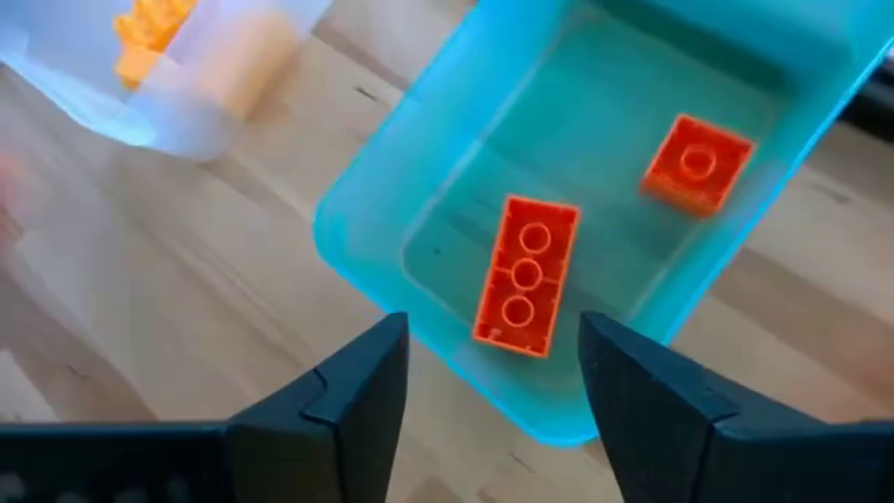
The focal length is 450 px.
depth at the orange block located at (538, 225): 19.7cm.
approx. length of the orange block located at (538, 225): 6.5cm.
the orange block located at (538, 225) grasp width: 3.1cm.
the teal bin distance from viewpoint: 23.2cm.
